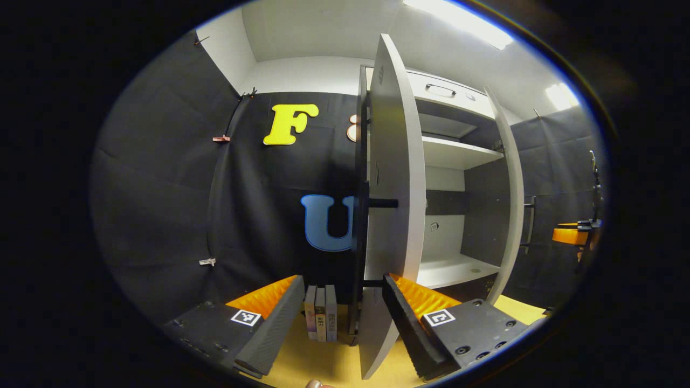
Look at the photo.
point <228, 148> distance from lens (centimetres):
72.3
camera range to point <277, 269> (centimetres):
79.2
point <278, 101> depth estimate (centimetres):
84.2
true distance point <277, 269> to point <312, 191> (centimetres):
51.2
